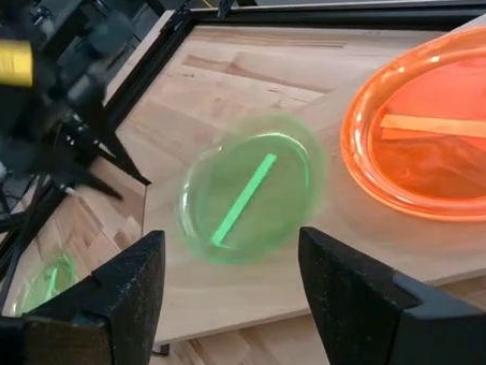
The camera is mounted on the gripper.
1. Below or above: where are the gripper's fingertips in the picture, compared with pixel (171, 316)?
above
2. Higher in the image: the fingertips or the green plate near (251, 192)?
the green plate near (251, 192)
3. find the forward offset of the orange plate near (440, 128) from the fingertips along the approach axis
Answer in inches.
approx. 6.3 in
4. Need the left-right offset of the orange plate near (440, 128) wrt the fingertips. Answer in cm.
right by 16.8 cm
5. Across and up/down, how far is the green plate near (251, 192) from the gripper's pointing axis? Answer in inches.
right by 1.6 in, down by 2.8 in
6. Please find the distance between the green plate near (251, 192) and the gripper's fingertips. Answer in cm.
approx. 23.6 cm
